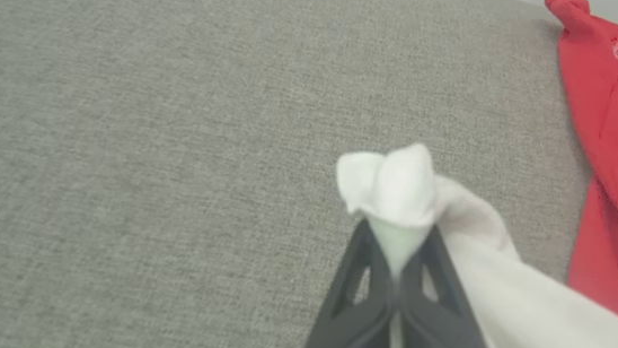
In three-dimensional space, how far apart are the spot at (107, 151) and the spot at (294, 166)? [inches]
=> 2.4 in or so.
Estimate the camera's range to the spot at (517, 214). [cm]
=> Its depth is about 18.9 cm.
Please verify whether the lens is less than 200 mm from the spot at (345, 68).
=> no
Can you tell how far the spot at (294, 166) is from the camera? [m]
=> Approximately 0.198 m.
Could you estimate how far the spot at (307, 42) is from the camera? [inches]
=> I'd estimate 10.5 in.
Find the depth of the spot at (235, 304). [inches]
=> About 6.2 in from the camera.
